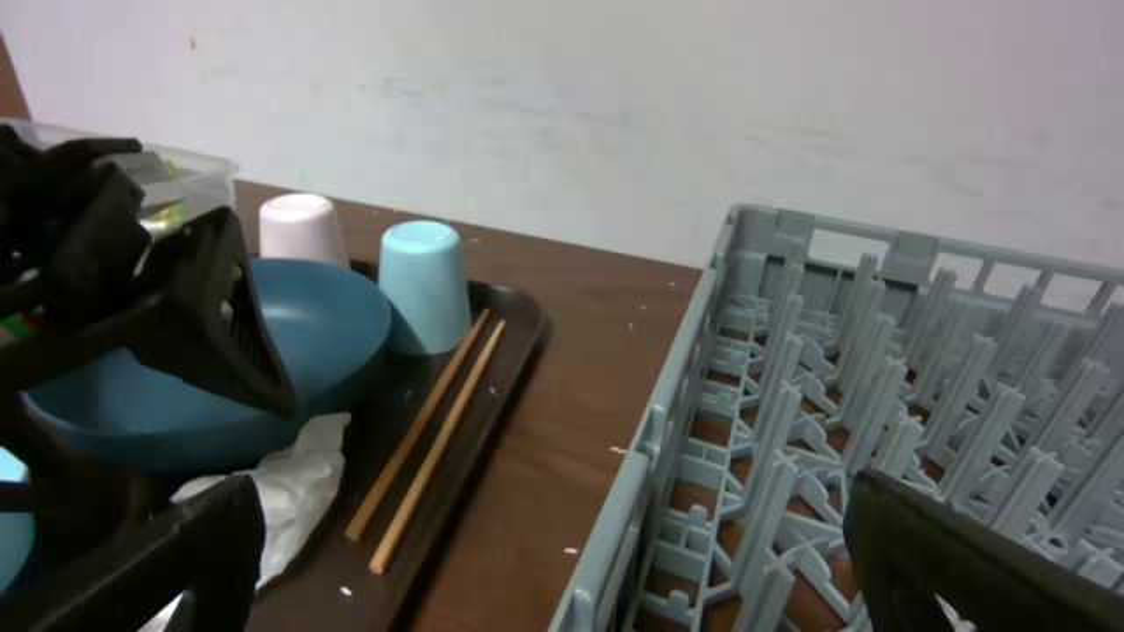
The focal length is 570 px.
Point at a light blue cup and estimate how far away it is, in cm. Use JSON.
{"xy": [424, 283], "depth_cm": 40.7}
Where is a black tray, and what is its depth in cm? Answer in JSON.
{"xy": [302, 603], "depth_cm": 25.3}
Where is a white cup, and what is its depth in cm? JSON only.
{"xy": [299, 218], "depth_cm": 43.9}
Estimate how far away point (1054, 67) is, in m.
0.45
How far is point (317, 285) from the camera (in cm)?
43.7
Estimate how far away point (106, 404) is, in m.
0.34
